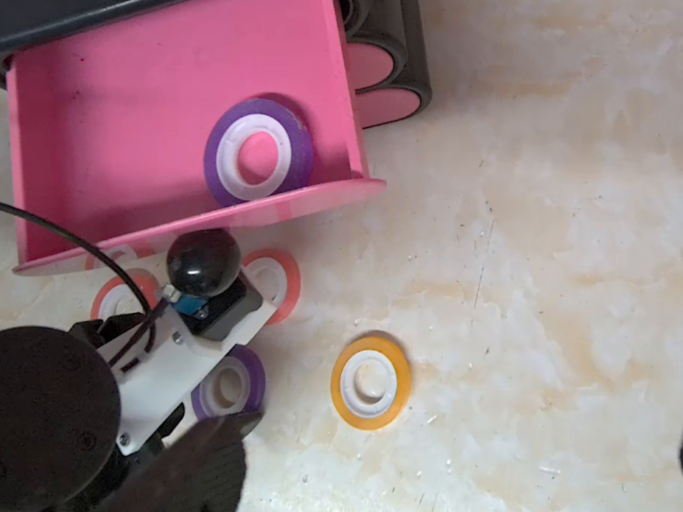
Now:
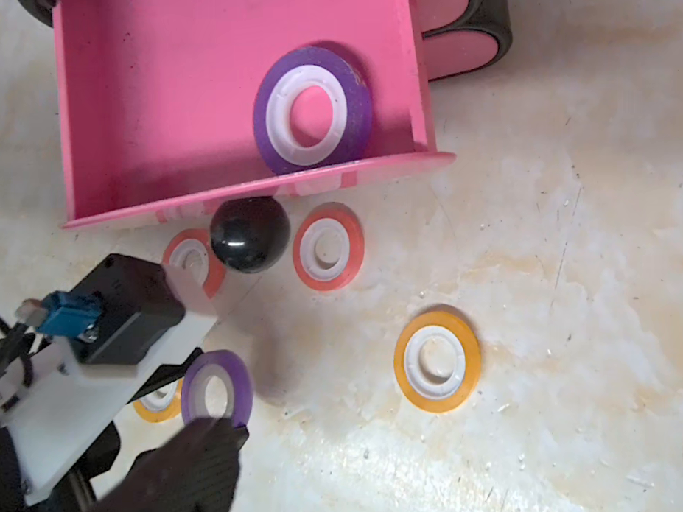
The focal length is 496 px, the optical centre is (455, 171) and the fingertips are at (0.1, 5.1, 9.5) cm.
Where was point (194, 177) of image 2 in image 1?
[146, 214]
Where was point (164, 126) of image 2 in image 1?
[114, 172]
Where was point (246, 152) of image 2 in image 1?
[196, 190]
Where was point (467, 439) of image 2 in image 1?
[400, 452]
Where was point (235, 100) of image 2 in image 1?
[185, 146]
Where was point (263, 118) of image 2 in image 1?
[213, 160]
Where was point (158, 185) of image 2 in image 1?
[108, 224]
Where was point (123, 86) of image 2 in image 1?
[73, 138]
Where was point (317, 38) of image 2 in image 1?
[263, 91]
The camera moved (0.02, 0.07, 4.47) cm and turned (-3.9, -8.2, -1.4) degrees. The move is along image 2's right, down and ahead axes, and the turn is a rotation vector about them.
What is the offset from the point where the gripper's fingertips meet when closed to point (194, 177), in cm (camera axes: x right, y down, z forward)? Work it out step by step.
Match in image 1: (146, 214)
Lens distortion: small
With the camera's turn undone = (146, 214) rotated by (3.9, 8.2, 1.4) degrees = (237, 172)
Shift in x = 237 - 194 = 43 px
Pixels from centre = 237 - 455 = -218 px
Depth = (focal length · move right - pixels from centre · move ahead) / shift = (496 · 0.02 - (-218) · 4.47) / 43 = (9.92 - (-974.46)) / 43 = 984.38 / 43 = 22.9 cm
Right of the camera = (x - centre x) · depth / focal length = (194 - 455) · 22.9 / 496 = -12.1 cm
Down from the camera = (y - centre y) · depth / focal length = (177 - 171) · 22.9 / 496 = 0.3 cm
Offset = (right, down, depth) - fingertips = (-12.1, 0.3, 22.9) - (0.1, 5.1, 9.5) = (-12.2, -4.8, 13.4) cm
Would the fingertips close on that exact spot? no
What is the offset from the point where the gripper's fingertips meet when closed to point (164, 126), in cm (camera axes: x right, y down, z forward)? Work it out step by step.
Match in image 1: (114, 172)
Lens distortion: small
With the camera's turn undone = (114, 172) rotated by (3.9, 8.2, 1.4) degrees = (210, 133)
Shift in x = 210 - 164 = 46 px
Pixels from centre = 210 - 455 = -245 px
Depth = (focal length · move right - pixels from centre · move ahead) / shift = (496 · 0.02 - (-245) · 4.47) / 46 = (9.92 - (-1095.15)) / 46 = 1105.07 / 46 = 24.0 cm
Right of the camera ≈ -14.1 cm
Down from the camera ≈ -2.0 cm
Offset = (right, down, depth) - fingertips = (-14.1, -2.0, 24.0) - (0.1, 5.1, 9.5) = (-14.2, -7.1, 14.5) cm
Would the fingertips close on that exact spot? no
